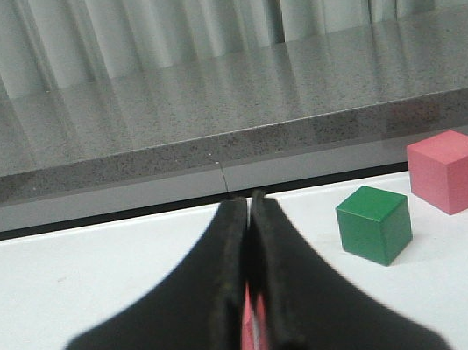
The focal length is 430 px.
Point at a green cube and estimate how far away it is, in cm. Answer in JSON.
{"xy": [373, 224], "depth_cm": 38.7}
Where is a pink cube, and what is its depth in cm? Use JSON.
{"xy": [452, 171], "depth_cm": 43.2}
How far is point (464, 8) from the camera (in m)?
1.03
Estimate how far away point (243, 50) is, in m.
1.17
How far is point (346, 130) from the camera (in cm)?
53.4
